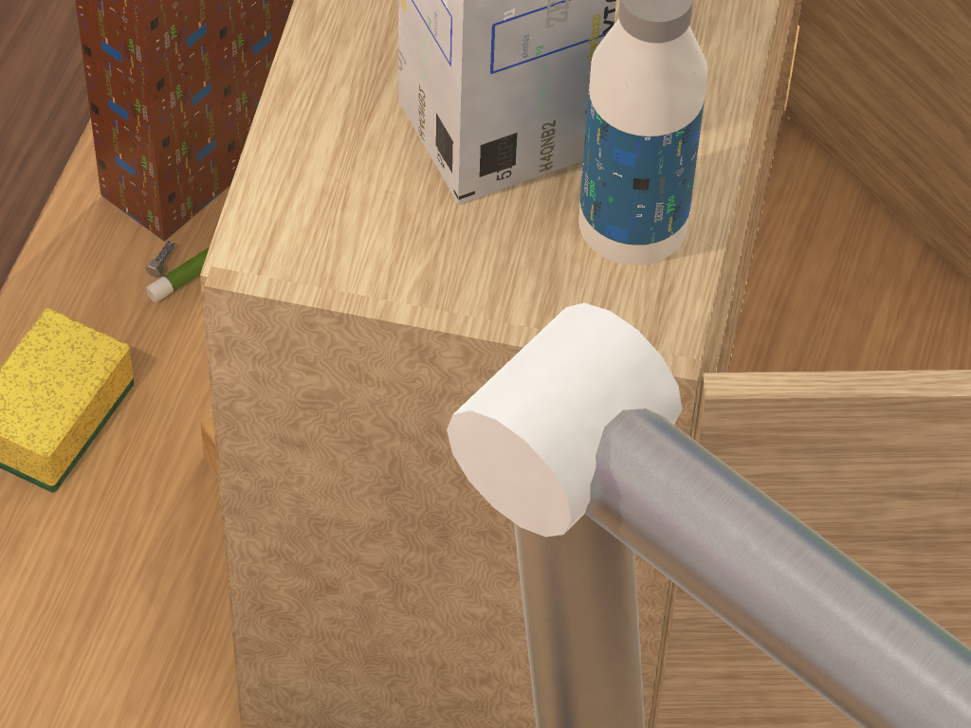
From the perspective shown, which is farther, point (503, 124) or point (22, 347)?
point (22, 347)

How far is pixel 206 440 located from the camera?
1754mm

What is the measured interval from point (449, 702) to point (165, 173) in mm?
408

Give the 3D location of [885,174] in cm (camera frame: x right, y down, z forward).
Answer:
(24.8, -11.7, 187.4)

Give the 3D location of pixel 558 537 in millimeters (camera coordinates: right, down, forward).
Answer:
(28, 67, 1170)

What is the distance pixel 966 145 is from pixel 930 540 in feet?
1.433

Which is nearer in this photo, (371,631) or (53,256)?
(371,631)

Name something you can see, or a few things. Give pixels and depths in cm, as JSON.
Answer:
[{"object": "bolt", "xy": [158, 263], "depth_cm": 184.6}]

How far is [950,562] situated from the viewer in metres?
1.425

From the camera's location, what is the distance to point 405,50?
1356mm

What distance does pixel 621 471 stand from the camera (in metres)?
1.118

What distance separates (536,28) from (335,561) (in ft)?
1.107

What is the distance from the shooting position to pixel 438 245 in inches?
53.13

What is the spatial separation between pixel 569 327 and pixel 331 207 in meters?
0.247

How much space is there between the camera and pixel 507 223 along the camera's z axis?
1357 millimetres

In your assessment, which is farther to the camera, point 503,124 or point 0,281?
point 0,281

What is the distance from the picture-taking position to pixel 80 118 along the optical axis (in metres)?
2.978

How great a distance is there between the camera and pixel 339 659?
1582mm
